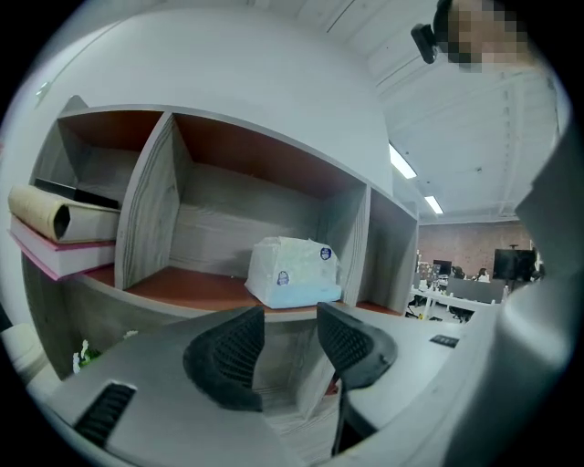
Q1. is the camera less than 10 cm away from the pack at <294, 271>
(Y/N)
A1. N.

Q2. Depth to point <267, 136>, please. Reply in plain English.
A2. It's 14.6 cm away.

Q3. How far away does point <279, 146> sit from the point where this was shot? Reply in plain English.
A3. Around 16.3 cm.

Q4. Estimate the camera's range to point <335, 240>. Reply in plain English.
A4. The depth is 26.2 cm.

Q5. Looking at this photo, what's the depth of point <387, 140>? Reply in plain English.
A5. The depth is 53.1 cm.

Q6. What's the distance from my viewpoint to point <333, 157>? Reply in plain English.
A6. Around 36.3 cm.

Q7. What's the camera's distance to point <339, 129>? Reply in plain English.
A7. About 38.5 cm from the camera.

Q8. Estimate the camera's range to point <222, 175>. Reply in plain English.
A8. Depth: 24.1 cm.

